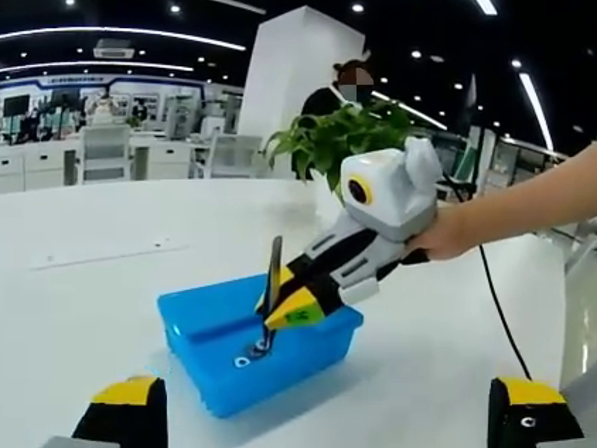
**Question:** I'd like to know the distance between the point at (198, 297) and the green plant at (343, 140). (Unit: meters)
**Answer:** My estimate is 0.472 m.

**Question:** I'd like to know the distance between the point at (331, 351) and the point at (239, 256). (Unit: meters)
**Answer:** My estimate is 0.275 m.

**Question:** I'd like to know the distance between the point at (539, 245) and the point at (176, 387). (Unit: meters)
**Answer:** My estimate is 1.530 m.

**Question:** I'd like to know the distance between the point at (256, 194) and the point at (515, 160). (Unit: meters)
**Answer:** My estimate is 5.547 m.

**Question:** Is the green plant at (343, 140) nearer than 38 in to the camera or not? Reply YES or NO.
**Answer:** YES

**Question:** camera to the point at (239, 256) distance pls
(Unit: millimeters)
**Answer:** Roughly 497 mm from the viewpoint.

